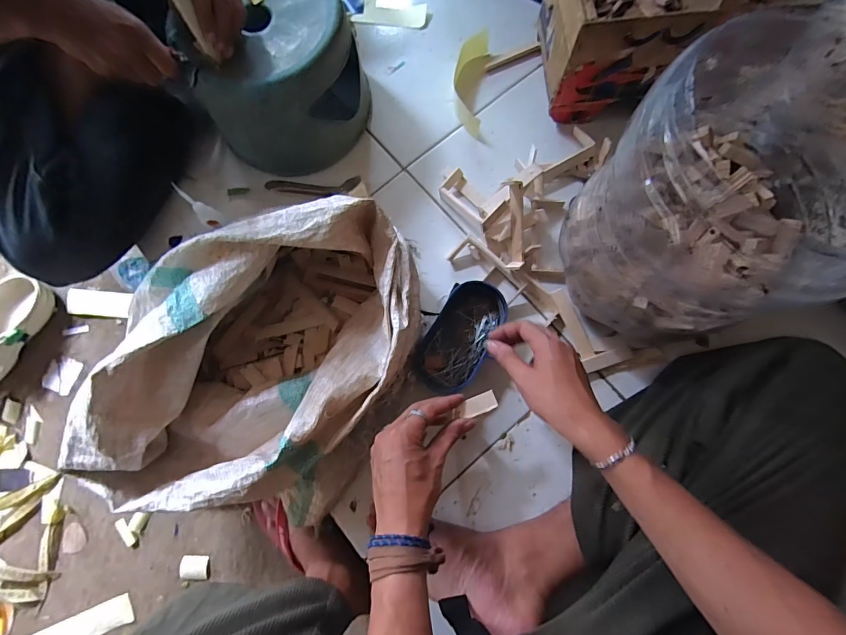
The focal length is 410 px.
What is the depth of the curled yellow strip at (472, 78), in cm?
64.5
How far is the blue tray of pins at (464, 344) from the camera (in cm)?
56.4
